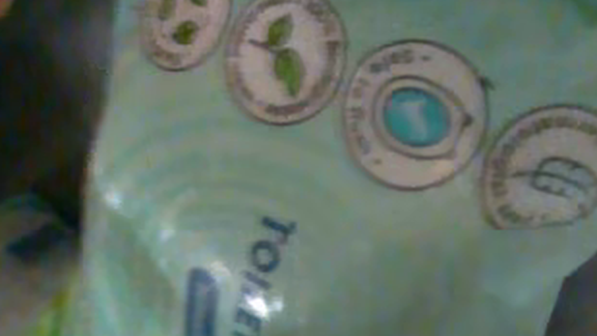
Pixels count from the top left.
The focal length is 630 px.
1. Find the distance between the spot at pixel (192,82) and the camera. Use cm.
Approx. 8.0 cm
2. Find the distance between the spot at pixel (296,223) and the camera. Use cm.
Approx. 7.7 cm
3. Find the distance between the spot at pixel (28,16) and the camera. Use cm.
Approx. 10.8 cm
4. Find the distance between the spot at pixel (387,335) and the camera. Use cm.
Approx. 7.7 cm
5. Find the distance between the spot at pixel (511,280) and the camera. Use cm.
Approx. 7.7 cm
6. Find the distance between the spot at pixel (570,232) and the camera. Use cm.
Approx. 7.6 cm
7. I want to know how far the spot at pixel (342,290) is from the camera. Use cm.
Approx. 7.6 cm
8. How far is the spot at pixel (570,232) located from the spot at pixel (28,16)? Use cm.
Approx. 9.1 cm
